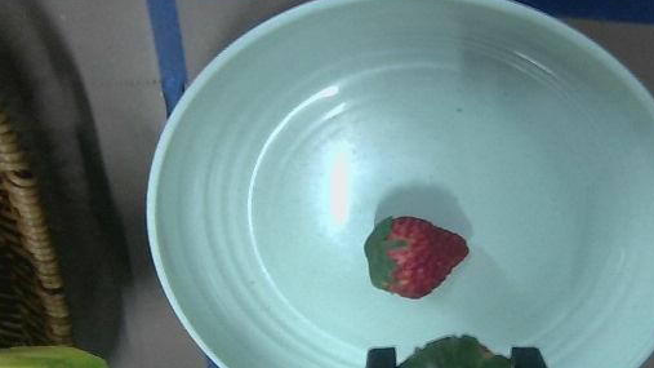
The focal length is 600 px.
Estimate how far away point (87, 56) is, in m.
0.21
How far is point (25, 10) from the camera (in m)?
0.20
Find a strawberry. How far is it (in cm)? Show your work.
Pixel: (412, 253)
Edge pixels: (368, 239), (448, 274)
Span in the image = sqrt((448 - 368)^2 + (274 - 239)^2) = 87 px
Real span: about 3.3 cm
Depth = focal length * real span / span in the image = 600 * 3.3 / 87 = 22.8 cm
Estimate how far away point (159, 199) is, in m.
0.21
